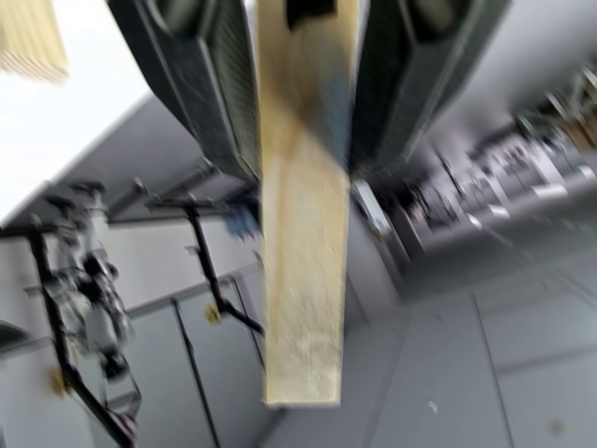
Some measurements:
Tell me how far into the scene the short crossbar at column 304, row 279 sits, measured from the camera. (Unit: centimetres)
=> about 10.3 cm
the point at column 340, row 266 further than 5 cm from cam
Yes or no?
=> yes
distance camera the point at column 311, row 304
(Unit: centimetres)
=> about 10.6 cm
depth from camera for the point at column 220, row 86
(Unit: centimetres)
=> about 5.4 cm
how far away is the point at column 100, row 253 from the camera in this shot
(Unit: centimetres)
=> about 181.5 cm
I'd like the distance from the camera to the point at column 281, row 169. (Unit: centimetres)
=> about 9.1 cm
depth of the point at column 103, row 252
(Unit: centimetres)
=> about 185.3 cm
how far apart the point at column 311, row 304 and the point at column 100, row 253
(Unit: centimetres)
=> about 210.2 cm
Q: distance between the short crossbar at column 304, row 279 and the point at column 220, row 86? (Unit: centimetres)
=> about 6.8 cm
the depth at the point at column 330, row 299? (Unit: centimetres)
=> about 10.5 cm
